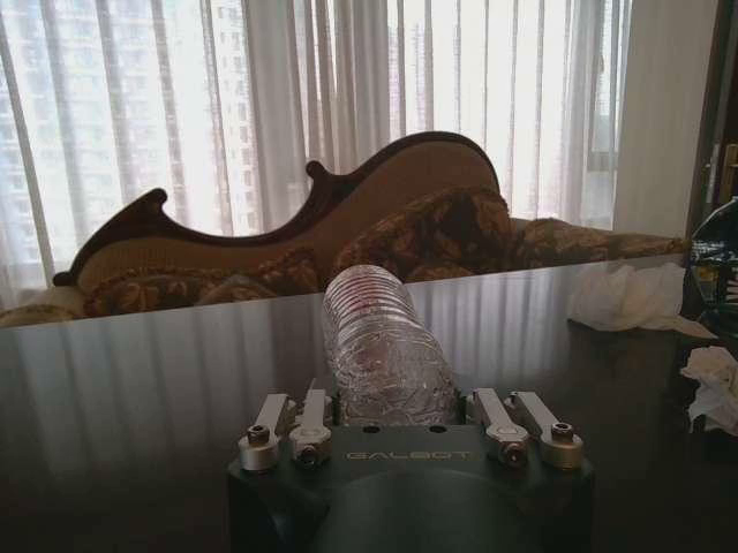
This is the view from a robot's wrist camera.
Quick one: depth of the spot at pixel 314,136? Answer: 2.22 m
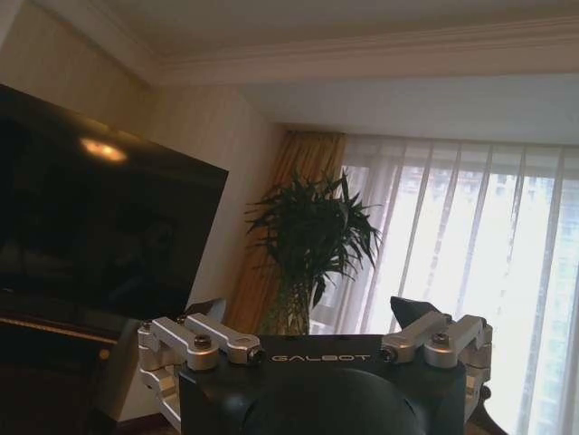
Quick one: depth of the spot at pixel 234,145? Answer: 2.42 m
